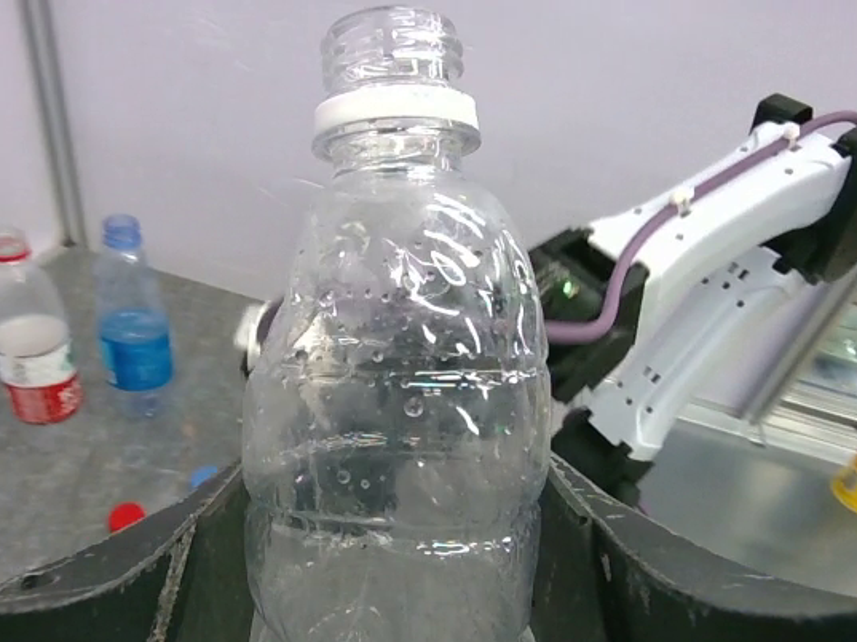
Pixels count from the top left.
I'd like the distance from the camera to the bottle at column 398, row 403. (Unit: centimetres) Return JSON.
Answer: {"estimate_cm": 9.6}
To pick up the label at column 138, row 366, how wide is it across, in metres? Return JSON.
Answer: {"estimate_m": 0.062}
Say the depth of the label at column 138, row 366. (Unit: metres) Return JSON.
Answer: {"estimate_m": 0.621}
